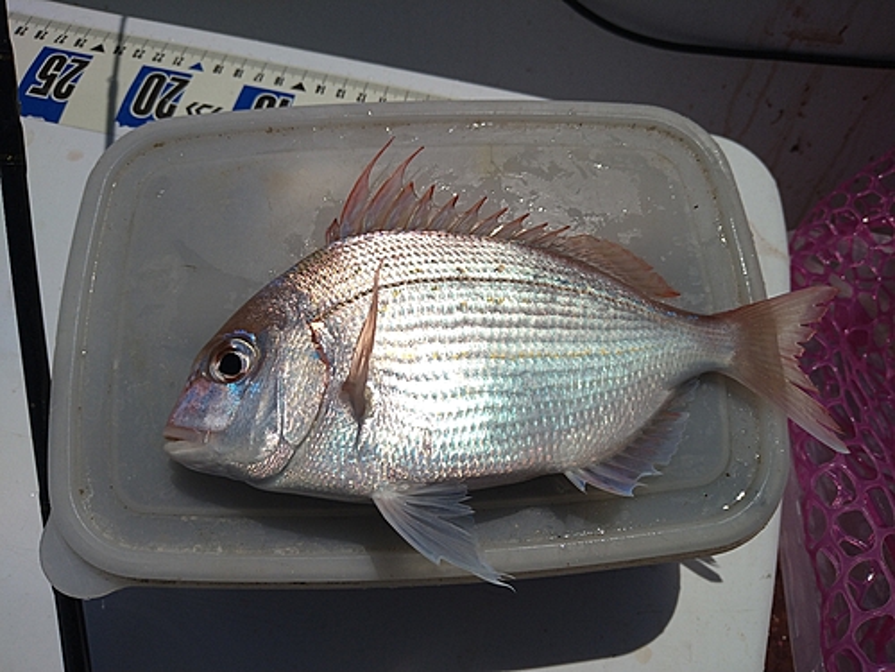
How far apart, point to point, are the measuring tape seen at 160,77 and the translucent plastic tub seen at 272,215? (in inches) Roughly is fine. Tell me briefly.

6 inches

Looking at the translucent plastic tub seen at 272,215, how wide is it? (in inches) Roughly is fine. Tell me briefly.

Around 8 inches across.

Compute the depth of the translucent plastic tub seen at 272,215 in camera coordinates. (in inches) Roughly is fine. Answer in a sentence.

It's about 18 inches away.

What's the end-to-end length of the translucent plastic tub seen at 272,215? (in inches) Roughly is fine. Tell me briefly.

11 inches.

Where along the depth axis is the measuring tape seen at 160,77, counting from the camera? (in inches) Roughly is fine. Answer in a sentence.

It's roughly 21 inches from the lens.

